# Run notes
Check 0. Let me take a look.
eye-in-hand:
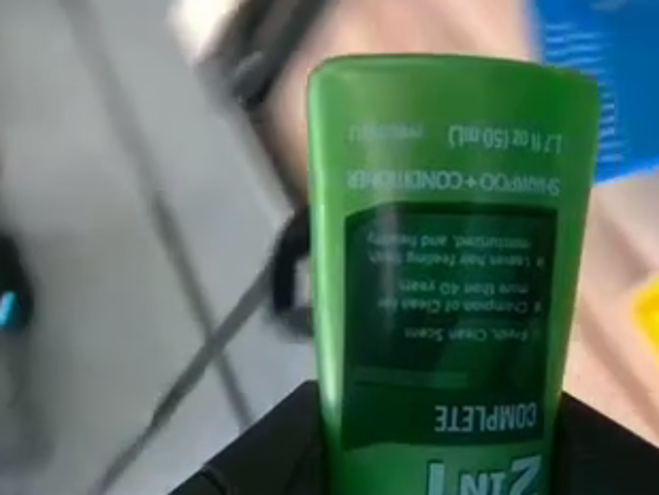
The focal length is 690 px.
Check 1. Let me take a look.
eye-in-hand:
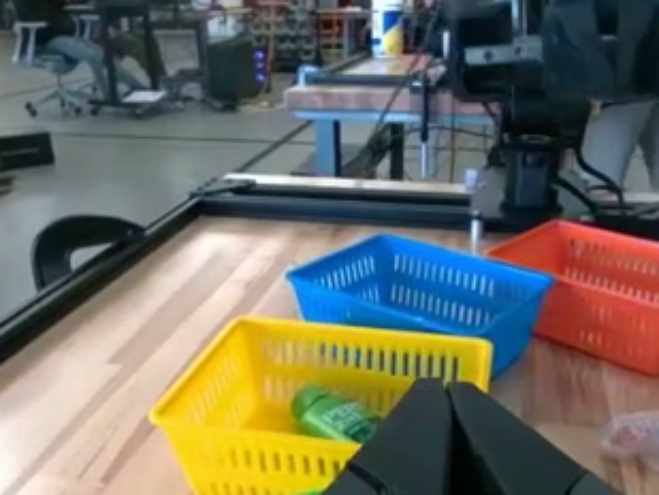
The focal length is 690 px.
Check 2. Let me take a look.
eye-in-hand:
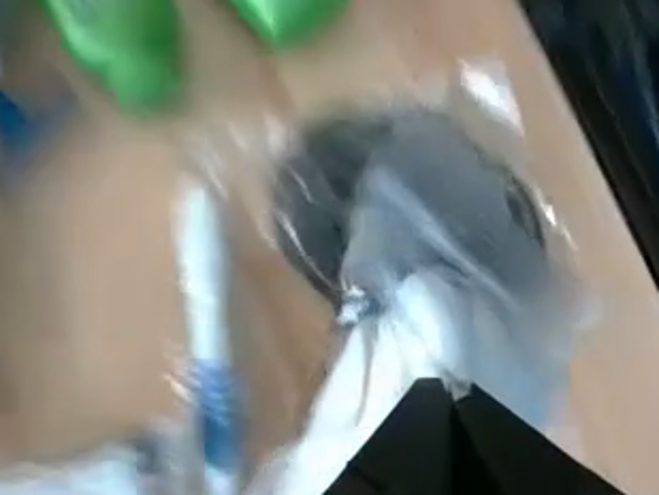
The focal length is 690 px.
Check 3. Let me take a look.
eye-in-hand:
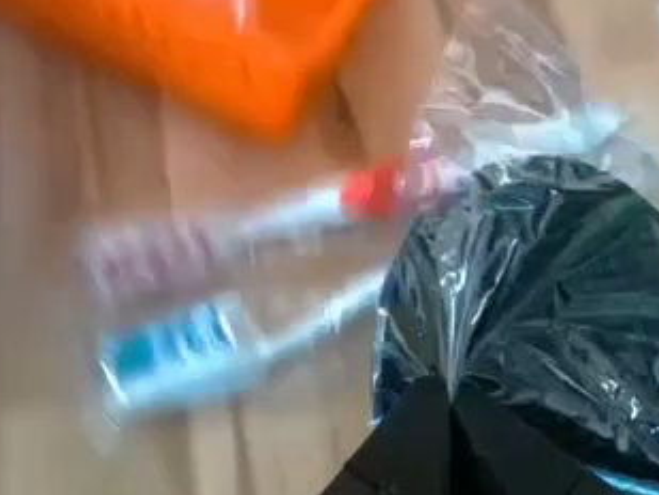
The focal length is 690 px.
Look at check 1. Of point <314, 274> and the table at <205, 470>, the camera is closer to the table at <205, 470>.
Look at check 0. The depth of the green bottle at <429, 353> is 0.073 m.
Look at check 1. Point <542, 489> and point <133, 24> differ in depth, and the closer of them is point <542, 489>.
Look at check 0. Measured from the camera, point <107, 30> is 2.689 m away.
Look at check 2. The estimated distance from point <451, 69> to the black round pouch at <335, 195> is 0.062 m.
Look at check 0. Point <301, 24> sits 0.576 m from the camera.
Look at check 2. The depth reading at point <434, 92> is 0.241 m.
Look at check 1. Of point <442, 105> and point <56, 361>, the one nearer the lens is point <56, 361>.
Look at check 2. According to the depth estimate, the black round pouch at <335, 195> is 0.227 m from the camera.
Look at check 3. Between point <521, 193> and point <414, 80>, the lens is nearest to point <521, 193>.
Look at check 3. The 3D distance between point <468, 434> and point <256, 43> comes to 0.107 m.
